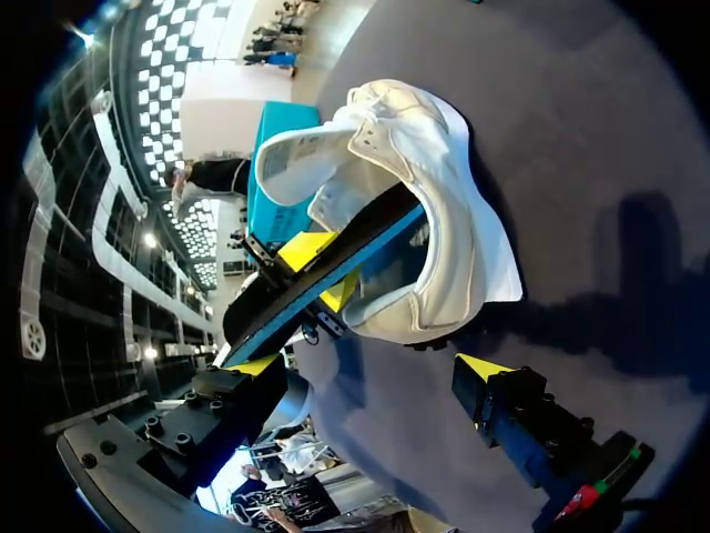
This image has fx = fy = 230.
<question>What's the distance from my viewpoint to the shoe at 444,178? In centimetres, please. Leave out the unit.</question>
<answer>12.9</answer>
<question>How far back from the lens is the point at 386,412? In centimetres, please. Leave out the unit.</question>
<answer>32.0</answer>
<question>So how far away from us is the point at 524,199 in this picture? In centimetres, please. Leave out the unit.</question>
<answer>14.3</answer>
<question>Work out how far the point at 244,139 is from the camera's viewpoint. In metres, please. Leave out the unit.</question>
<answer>4.144</answer>
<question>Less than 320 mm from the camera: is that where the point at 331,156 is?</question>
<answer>Yes.</answer>
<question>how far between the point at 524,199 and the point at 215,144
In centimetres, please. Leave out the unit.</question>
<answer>597.9</answer>
